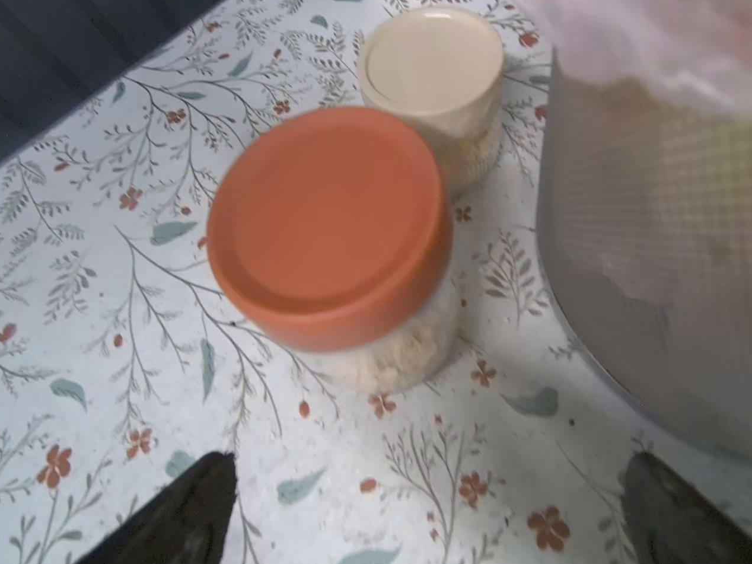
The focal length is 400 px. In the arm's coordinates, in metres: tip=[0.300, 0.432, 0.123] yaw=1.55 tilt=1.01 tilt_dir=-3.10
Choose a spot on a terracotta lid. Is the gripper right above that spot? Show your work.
Terracotta lid: at (327, 225)
Where the gripper would land: (459, 493)
Offset right in the picture ≈ -0.033 m
Offset up in the picture ≈ 0.063 m
Picture right, in the arm's axes = (cos(yaw), sin(yaw)) = (cos(1.55), sin(1.55)) = (0.021, 1.000)
Picture up, in the arm's axes = (-sin(yaw), cos(yaw)) = (-1.000, 0.021)
Move = offset right · picture right + offset up · picture up = -0.033 · (0.021, 1.000) + 0.063 · (-1.000, 0.021) = (-0.064, -0.032) m
Target = tip + move = (0.300, 0.432) + (-0.064, -0.032) = (0.236, 0.400) m
Distance to move = √((-0.064)² + (-0.032)²) = 0.072 m
Lined up (within 0.02 m)? 0.072 ≥ 0.02, so no
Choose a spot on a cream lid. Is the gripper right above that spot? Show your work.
Cream lid: at (432, 60)
Where the gripper would land: (459, 493)
Offset right in the picture ≈ -0.005 m
Offset up in the picture ≈ 0.181 m
Picture right, in the arm's axes = (cos(yaw), sin(yaw)) = (cos(1.55), sin(1.55)) = (0.021, 1.000)
Picture up, in the arm's axes = (-sin(yaw), cos(yaw)) = (-1.000, 0.021)
Move = offset right · picture right + offset up · picture up = -0.005 · (0.021, 1.000) + 0.181 · (-1.000, 0.021) = (-0.181, -0.001) m
Target = tip + move = (0.300, 0.432) + (-0.181, -0.001) = (0.119, 0.431) m
Distance to move = √((-0.181)² + (-0.001)²) = 0.181 m
Lined up (within 0.02 m)? 0.181 ≥ 0.02, so no
